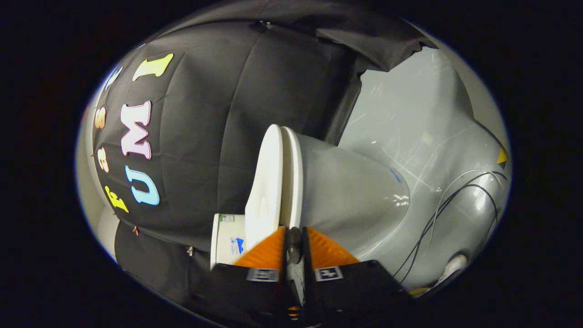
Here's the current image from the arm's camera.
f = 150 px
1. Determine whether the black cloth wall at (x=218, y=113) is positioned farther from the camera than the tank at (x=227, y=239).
Yes.
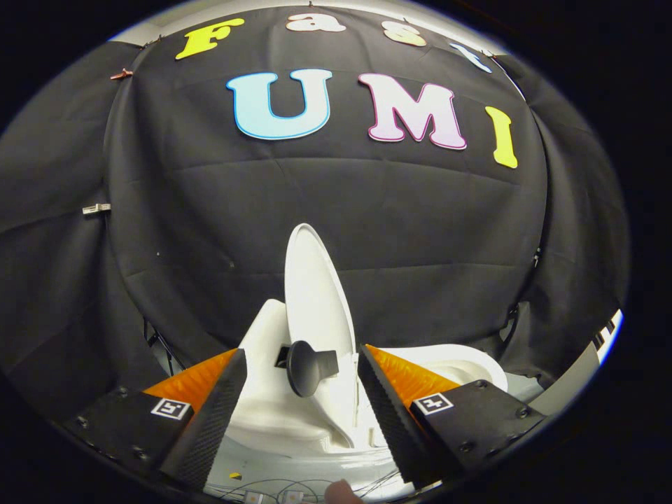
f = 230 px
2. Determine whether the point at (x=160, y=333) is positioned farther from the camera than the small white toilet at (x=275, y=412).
Yes.
